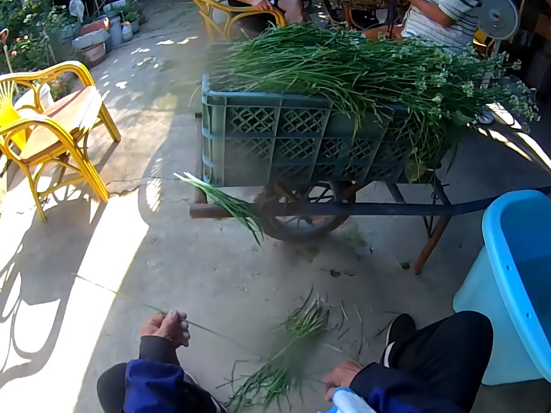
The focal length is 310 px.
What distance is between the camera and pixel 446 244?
1112 mm

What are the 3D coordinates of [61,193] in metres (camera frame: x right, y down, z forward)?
(-1.278, -0.117, 1.516)

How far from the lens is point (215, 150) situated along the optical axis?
679 mm

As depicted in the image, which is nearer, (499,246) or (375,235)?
(499,246)

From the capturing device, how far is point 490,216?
637 mm

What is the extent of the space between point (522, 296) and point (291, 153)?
622mm

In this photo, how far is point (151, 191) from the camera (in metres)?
1.478

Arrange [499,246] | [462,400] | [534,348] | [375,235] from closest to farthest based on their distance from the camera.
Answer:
[462,400] < [534,348] < [499,246] < [375,235]

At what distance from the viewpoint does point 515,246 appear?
1776mm

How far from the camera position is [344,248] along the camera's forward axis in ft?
3.922

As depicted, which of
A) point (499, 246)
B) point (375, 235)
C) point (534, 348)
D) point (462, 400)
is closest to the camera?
point (462, 400)

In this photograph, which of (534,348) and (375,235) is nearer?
(534,348)

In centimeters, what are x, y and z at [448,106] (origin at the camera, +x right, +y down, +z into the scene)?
(40.7, -25.3, 63.1)

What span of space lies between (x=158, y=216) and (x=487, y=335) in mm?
1345

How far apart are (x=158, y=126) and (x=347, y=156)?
4.924 feet

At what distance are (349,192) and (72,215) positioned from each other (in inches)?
54.91

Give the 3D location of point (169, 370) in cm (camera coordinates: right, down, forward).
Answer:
(-17.3, 25.2, 41.3)

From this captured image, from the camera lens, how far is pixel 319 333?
963 millimetres

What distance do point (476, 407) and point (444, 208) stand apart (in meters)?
0.675

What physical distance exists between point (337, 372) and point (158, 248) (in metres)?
0.961

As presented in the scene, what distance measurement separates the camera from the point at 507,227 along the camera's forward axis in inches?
67.08

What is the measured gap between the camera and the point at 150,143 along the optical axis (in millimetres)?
1733
